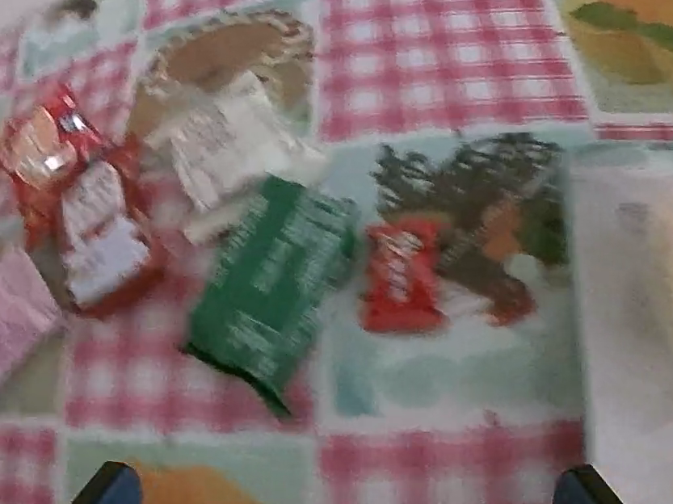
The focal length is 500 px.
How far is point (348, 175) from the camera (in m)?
0.204
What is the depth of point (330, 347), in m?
0.182
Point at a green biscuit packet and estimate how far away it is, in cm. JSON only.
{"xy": [255, 317], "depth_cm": 16.6}
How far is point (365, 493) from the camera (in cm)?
16.3
